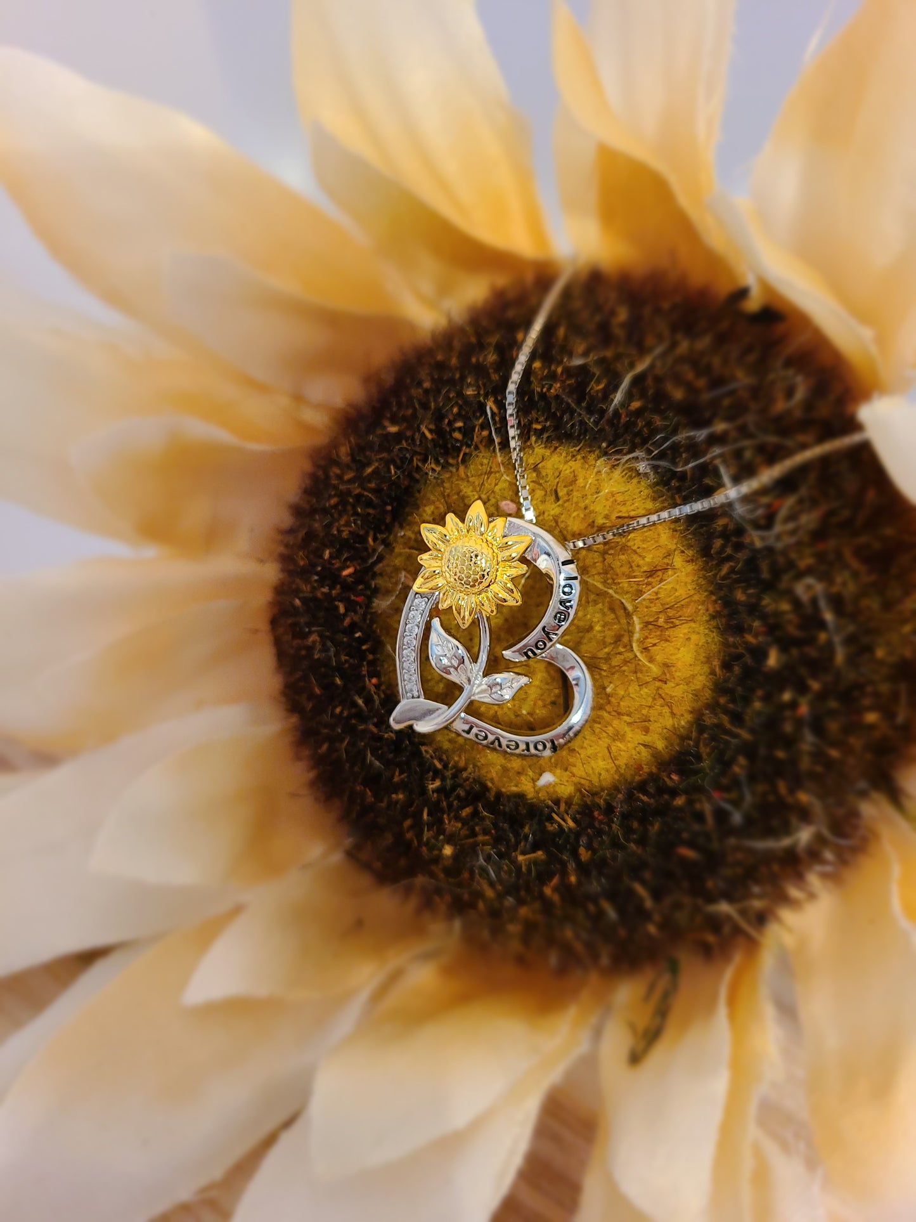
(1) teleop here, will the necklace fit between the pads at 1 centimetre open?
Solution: No.
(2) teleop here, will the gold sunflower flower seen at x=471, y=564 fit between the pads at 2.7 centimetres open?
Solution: Yes.
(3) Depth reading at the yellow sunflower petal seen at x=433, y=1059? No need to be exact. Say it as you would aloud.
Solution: Sixteen centimetres.
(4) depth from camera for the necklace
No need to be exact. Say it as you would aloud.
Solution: Fourteen centimetres.
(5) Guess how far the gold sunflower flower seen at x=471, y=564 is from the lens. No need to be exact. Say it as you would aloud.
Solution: Fourteen centimetres.
